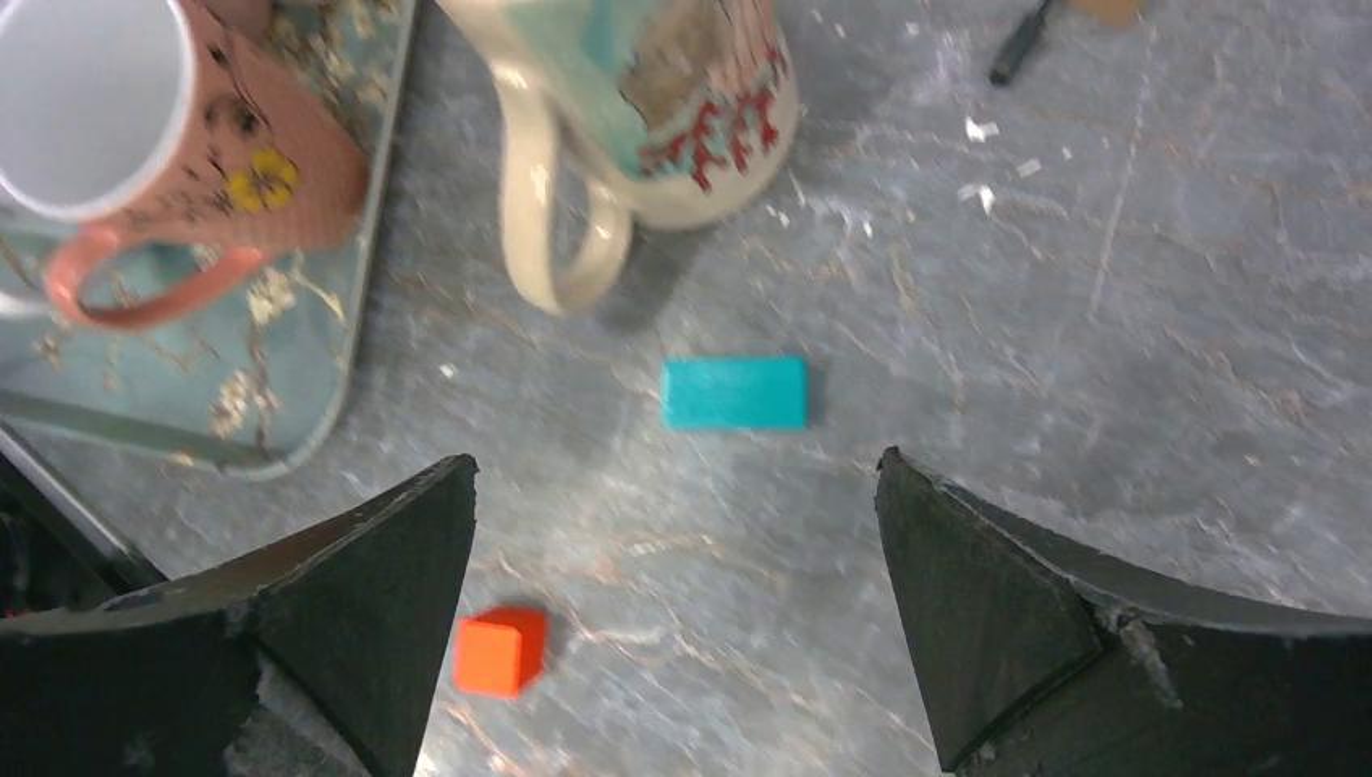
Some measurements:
1. Am I right that the teal block at 722,392 is wider than 9.9 millimeters?
[A] No
[B] Yes
[B] Yes
2. Tell which is farther away: the mug at 659,76 or the orange block at 497,664.
[A] the mug
[B] the orange block
[B] the orange block
3. i need the depth for the tray
[A] 180 millimeters
[B] 102 millimeters
[C] 318 millimeters
[C] 318 millimeters
4. The teal block at 722,392, length end to end?
[A] 16 millimeters
[B] 51 millimeters
[C] 29 millimeters
[D] 89 millimeters
[B] 51 millimeters
5. Give me the range from the camera to the teal block at 722,392.
[A] 806 millimeters
[B] 442 millimeters
[C] 1471 millimeters
[D] 242 millimeters
[D] 242 millimeters
